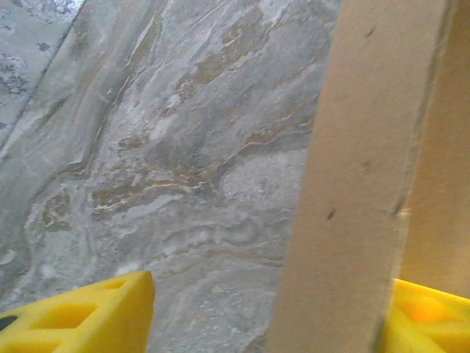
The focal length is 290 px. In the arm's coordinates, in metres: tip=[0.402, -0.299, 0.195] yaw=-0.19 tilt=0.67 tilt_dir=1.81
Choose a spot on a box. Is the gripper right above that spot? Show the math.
Box: at (360, 183)
Going straight down, the gripper lands at: (304, 245)
Gap right in the image ≈ 0.036 m
Gap up in the image ≈ 0.029 m
Image right, in the arm's axes = (cos(yaw), sin(yaw)) = (cos(-0.19), sin(-0.19)) = (0.982, -0.189)
Image up, in the arm's axes = (-sin(yaw), cos(yaw)) = (0.189, 0.982)
Move = gap right × image right + gap up × image up = 0.036 × (0.982, -0.189) + 0.029 × (0.189, 0.982) = (0.041, 0.022) m
New position = tip + move = (0.402, -0.299) + (0.041, 0.022) = (0.443, -0.277) m
Length of the move = √(0.041² + 0.022²) = 0.047 m
Lined up (within 0.02 m)? 0.047 ≥ 0.02, so no
